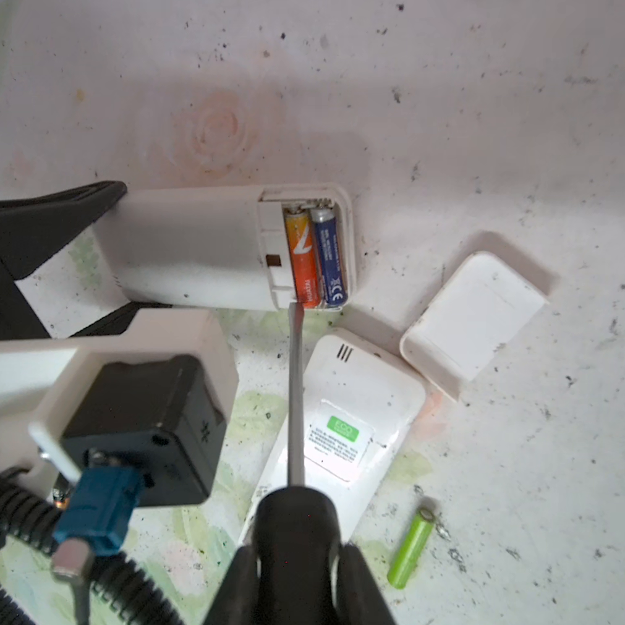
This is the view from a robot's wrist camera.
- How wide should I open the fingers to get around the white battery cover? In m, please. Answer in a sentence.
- It measures about 0.035 m.
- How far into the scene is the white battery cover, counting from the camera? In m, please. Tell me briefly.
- Looks like 0.182 m.
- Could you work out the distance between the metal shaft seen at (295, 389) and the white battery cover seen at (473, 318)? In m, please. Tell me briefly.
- ~0.094 m
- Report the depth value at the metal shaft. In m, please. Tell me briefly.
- 0.136 m from the camera.
